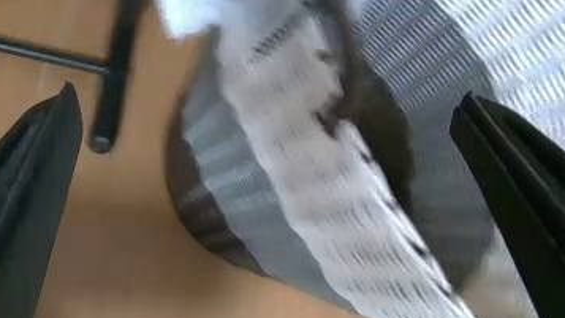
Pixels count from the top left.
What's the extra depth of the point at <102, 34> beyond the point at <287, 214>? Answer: 23.0 centimeters
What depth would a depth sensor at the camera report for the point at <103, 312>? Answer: 64.8 centimeters
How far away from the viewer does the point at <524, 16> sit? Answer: 57.6 centimeters
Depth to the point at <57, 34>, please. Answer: 68.4 centimeters
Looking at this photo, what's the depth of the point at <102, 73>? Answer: 70.1 centimeters
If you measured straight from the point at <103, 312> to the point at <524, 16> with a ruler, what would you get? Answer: 61.4 centimeters
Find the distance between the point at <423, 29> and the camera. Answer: 66.3 centimeters
